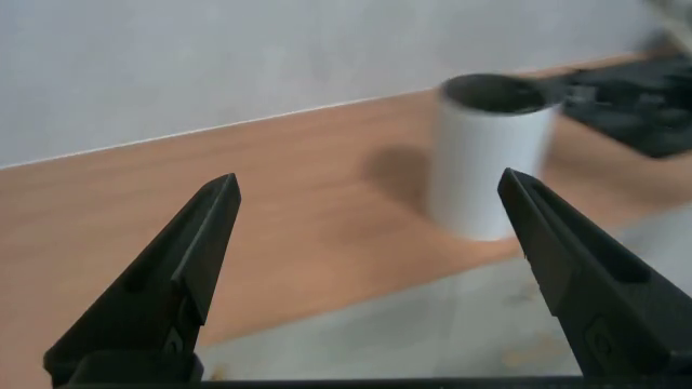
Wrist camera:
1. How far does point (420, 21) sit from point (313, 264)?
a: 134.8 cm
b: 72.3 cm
b
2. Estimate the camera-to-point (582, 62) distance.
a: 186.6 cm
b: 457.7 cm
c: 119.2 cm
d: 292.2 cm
c
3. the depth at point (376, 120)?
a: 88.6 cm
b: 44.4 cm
a
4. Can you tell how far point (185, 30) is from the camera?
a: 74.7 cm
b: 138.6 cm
a
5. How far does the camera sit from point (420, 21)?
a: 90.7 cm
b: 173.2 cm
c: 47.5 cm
a
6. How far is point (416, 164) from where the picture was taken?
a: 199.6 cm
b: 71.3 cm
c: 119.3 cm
b
